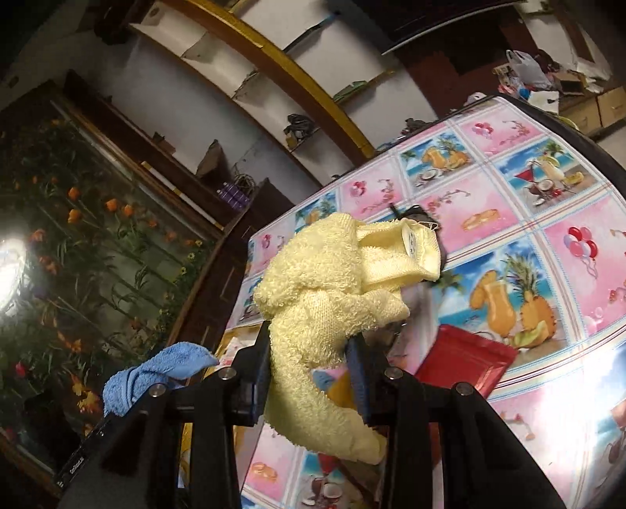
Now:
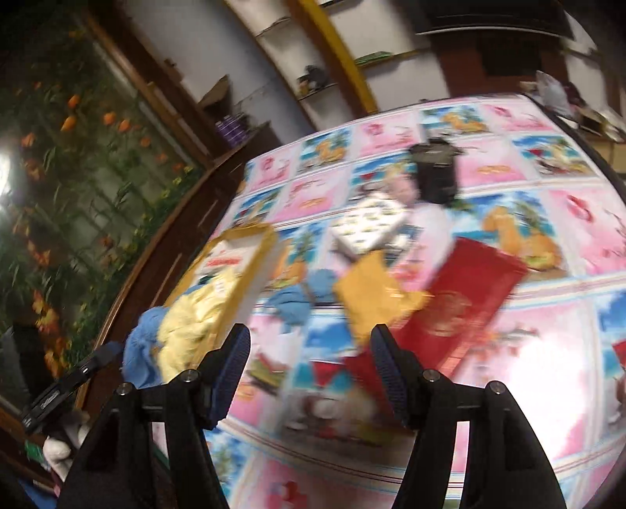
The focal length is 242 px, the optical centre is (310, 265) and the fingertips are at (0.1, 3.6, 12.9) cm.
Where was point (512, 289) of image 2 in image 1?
[497, 380]
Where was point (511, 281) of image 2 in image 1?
[495, 374]
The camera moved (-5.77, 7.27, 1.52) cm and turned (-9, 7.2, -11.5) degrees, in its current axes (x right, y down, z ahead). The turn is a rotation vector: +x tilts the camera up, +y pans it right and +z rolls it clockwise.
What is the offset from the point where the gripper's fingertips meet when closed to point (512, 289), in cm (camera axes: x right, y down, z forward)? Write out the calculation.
Match in image 1: (497, 380)
Lens distortion: too large to triangulate
Depth by eye ~ 13.4 cm
Right of the camera ~ 15.3 cm
Down from the camera ~ 1.8 cm
From the fingertips = (right, down, depth) - fingertips = (15.3, 1.8, 13.4) - (0.1, 3.6, 12.9) = (15.2, -1.8, 0.5) cm
Between the fingers? no
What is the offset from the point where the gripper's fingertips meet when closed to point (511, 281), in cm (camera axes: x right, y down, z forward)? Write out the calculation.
Match in image 1: (495, 374)
Lens distortion: too large to triangulate
Depth by eye ~ 13.8 cm
Right of the camera ~ 15.5 cm
Down from the camera ~ 1.2 cm
From the fingertips = (right, down, depth) - fingertips = (15.5, 1.2, 13.8) - (0.1, 3.6, 12.9) = (15.4, -2.4, 0.9) cm
Between the fingers? no
